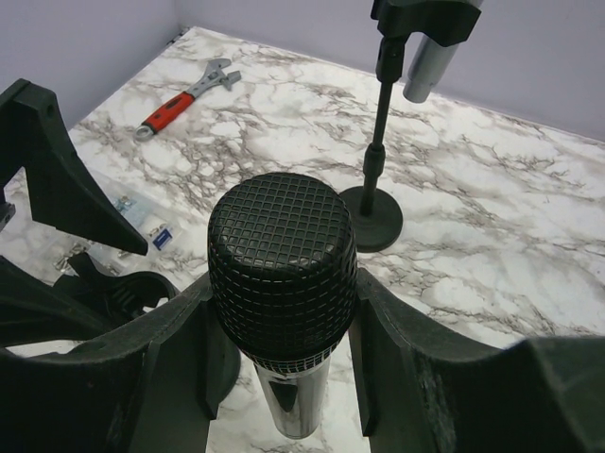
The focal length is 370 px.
distance from camera to the spot at x=180, y=64? Give it in cm. Roughly is fine. Digits only.
77
what's the gap in depth from the spot at x=112, y=212 to the spot at x=339, y=382
Give it in cm. Roughly is fine. Digits only.
19
Distance from the spot at x=78, y=63 to the spot at x=234, y=71? Give it in cm. Roughly is fine. Digits only.
29
how far between the spot at x=339, y=382 and the spot at x=112, y=212
Give it in cm. Roughly is fine. Digits only.
32
Compare the depth of the spot at x=116, y=42 and the spot at x=129, y=268. Which is farther?
spot at x=116, y=42
The spot at x=234, y=71 is how far from the camera? Give it in cm. Roughly is fine. Digits only.
74
